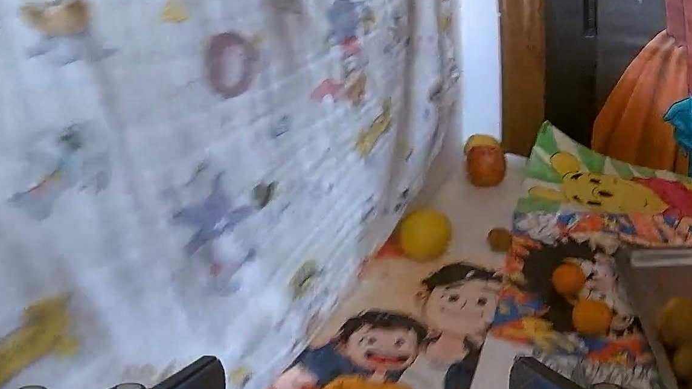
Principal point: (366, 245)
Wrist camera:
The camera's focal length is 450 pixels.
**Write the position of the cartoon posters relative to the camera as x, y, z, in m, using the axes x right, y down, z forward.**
-0.002, 0.097, 0.340

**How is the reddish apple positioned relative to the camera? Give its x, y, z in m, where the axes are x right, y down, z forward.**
0.175, -0.126, 0.640

